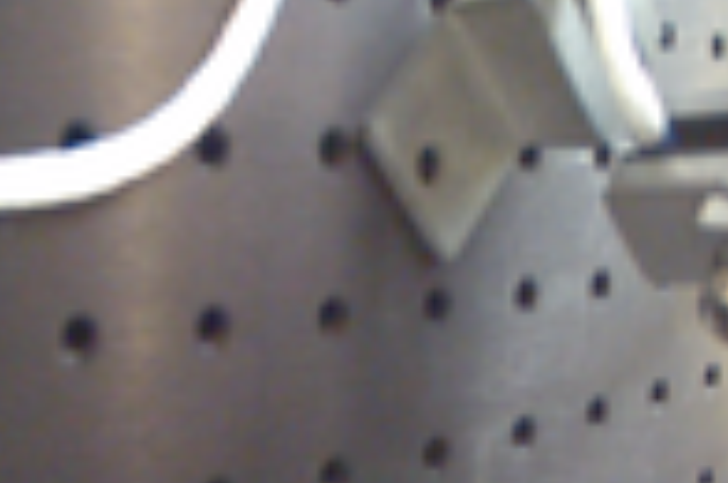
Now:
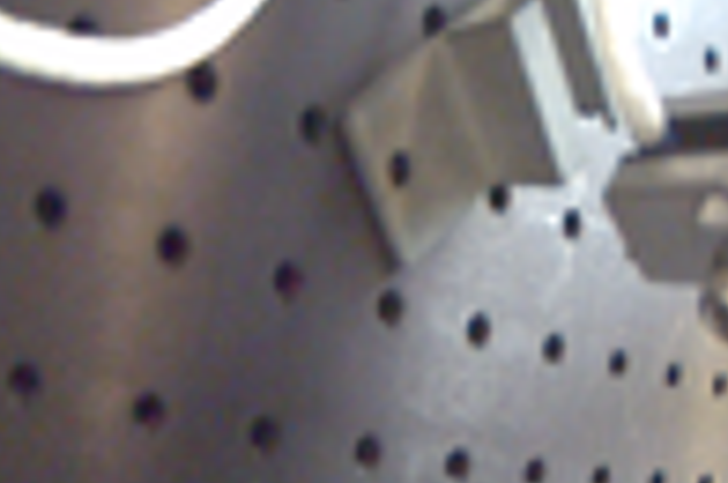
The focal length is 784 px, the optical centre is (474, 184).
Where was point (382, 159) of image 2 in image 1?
[410, 161]
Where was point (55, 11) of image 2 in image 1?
[41, 132]
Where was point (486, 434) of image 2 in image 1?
[546, 392]
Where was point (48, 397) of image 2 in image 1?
out of view
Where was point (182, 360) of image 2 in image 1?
[241, 435]
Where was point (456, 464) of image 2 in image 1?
[522, 432]
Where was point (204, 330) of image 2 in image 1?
[258, 398]
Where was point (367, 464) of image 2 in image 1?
[437, 464]
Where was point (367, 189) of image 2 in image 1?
[399, 196]
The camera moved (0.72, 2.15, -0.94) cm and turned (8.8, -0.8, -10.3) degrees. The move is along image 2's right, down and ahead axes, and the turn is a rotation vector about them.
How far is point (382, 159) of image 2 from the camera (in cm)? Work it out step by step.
Match in image 1: (410, 161)
Lens distortion: small
With the camera's turn undone = (410, 161) rotated by (-8.8, 0.8, 10.3) degrees = (415, 271)
Shift in y = 271 - 159 = 112 px
Pixels from centre = 271 - 184 = 87 px
Depth = (focal length * move down - pixels from centre * move ahead) / shift = (784 * 2.15 - 87 * (-0.94)) / 112 = (1685.6 - (-81.78)) / 112 = 1767.38 / 112 = 15.8 cm
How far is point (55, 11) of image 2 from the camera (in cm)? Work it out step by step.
Match in image 1: (41, 132)
Lens distortion: too large to triangulate
Estimated depth ≈ 12.4 cm
